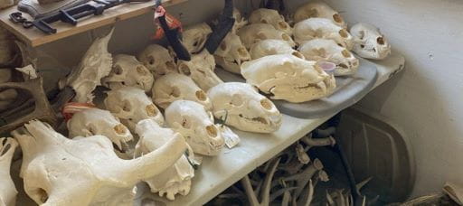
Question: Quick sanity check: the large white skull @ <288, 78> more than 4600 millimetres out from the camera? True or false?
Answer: False.

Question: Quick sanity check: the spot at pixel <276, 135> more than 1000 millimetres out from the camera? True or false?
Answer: True.

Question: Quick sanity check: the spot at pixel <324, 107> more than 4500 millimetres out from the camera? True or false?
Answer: False.

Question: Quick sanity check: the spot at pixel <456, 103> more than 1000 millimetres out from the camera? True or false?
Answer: True.

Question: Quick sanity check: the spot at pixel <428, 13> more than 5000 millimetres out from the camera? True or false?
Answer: False.

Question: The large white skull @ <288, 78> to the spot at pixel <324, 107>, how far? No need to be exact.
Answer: 0.16 metres.

